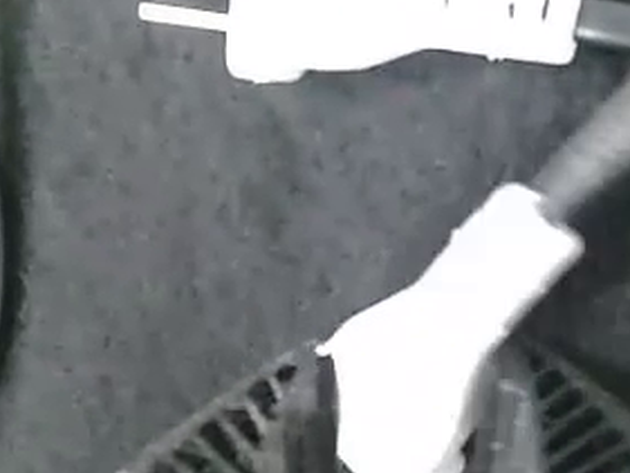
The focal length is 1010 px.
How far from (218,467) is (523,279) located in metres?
0.05

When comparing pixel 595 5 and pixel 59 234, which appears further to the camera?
pixel 59 234

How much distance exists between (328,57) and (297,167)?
2.0 centimetres

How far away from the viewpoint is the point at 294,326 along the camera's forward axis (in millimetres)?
158

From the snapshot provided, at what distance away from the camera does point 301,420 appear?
4.64 inches

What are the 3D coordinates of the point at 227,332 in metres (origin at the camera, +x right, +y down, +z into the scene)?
(-0.014, 0.015, 0.164)

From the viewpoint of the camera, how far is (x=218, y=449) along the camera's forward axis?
0.11 metres

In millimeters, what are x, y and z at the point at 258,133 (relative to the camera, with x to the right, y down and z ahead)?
(-8, -16, 156)

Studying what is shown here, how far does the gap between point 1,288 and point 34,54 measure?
40 millimetres

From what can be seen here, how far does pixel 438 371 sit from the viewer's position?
0.13 meters

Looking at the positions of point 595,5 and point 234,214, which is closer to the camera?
point 595,5

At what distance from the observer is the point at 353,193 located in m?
0.15

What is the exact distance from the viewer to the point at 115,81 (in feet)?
0.55

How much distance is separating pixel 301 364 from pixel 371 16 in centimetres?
4.6

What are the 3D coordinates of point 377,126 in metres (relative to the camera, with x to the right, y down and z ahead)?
(0.009, -0.016, 0.146)

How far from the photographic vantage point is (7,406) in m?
0.19

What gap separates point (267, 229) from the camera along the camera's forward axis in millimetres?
157

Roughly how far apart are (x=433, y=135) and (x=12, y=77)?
7.6cm

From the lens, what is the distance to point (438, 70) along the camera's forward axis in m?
0.14

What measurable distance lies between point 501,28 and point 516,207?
2.3 centimetres
